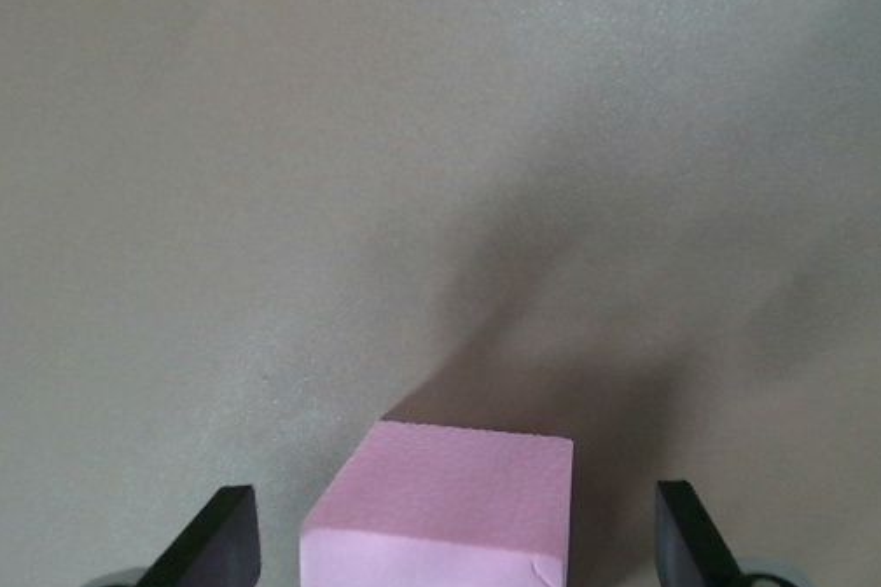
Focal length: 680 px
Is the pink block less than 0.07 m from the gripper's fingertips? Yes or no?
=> Yes.
